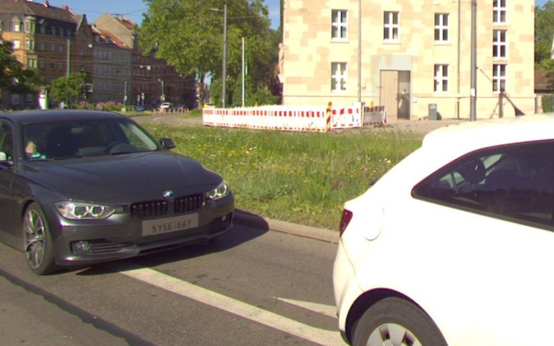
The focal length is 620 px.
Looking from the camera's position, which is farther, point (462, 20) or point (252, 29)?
point (252, 29)

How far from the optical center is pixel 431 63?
41.4m

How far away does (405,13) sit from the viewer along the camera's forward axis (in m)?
41.1

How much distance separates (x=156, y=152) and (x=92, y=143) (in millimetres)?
1281

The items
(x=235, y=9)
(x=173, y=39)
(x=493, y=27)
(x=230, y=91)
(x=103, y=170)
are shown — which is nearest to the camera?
(x=103, y=170)

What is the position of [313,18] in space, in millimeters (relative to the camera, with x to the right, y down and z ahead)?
(2453, -10037, 41178)

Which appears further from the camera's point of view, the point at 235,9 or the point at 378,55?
the point at 235,9

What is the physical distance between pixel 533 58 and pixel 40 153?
38.6 meters

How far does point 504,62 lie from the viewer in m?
40.0

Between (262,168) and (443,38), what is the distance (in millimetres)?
36753

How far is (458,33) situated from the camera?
4117cm

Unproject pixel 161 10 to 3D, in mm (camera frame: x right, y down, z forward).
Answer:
(-11772, -16374, 65769)

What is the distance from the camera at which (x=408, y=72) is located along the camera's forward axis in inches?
1635

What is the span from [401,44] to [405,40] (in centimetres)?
36

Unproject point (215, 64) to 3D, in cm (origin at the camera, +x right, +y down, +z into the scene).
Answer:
(-649, -1141, 6828)

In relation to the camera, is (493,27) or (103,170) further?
(493,27)

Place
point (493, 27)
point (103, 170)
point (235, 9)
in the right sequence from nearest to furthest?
point (103, 170) < point (493, 27) < point (235, 9)

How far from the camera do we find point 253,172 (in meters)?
11.3

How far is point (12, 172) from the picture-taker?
6.45 metres

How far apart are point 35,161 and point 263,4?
212 ft

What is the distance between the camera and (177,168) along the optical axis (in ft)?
20.8

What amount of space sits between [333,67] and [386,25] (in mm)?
5074

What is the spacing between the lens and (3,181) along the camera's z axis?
21.2 feet
